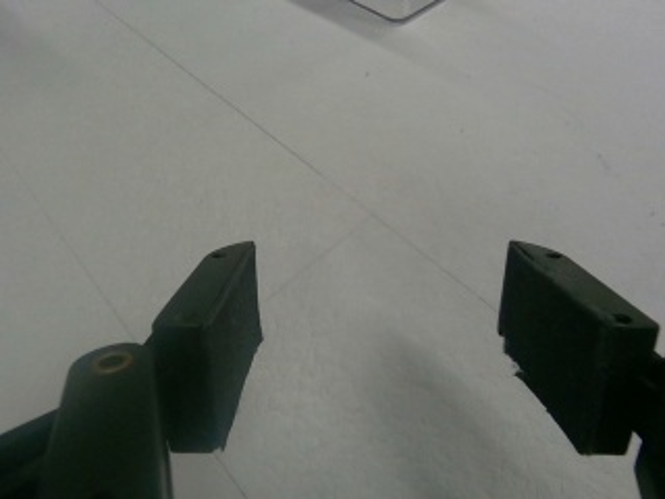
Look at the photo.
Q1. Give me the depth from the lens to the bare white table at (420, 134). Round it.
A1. About 0.20 m from the camera.

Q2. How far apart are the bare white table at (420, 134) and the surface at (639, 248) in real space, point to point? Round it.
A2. My estimate is 0.10 m.

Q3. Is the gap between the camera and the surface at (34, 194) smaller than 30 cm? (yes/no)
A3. yes

